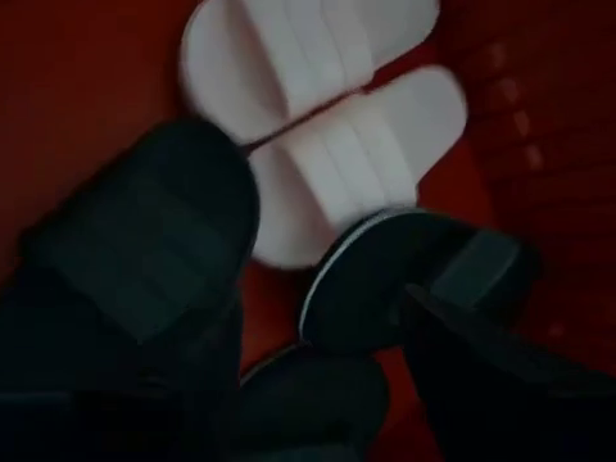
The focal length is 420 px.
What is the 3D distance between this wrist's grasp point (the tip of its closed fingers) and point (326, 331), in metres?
0.162

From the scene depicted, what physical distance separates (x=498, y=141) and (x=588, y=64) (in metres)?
0.095

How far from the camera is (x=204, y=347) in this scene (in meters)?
0.070

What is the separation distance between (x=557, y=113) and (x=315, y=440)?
324 mm

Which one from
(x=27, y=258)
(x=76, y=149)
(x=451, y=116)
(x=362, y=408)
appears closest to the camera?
(x=27, y=258)

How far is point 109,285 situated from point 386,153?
0.191m

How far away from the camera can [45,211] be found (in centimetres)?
22.7

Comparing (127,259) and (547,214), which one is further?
(547,214)

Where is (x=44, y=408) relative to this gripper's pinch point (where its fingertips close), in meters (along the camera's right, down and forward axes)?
(-0.026, -0.005, -0.076)

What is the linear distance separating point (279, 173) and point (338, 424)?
186 millimetres

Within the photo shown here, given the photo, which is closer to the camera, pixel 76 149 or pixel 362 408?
pixel 76 149

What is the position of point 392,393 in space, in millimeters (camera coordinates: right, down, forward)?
(68, 133, 342)

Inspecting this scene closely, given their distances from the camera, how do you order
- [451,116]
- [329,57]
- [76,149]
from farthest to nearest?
[451,116] → [329,57] → [76,149]

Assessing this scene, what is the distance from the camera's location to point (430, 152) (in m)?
0.350

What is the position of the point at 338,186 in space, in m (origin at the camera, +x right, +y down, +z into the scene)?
(0.019, -0.029, 0.273)

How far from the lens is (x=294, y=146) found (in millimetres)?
261

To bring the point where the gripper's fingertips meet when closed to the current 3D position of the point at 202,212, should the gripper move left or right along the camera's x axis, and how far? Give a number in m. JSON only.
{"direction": "left", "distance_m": 0.062}

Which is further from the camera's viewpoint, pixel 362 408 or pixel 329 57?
pixel 362 408

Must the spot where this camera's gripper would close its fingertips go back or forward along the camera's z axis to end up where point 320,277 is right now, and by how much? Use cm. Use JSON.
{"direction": "forward", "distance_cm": 14.2}

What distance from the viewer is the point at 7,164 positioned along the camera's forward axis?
21.8cm

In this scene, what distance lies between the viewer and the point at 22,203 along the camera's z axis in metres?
0.222

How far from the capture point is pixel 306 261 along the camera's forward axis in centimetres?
29.3

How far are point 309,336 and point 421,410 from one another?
0.152 meters

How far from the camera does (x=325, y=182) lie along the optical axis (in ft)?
0.883

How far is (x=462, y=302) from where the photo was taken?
271 mm

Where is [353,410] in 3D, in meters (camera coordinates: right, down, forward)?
(0.033, 0.130, 0.303)
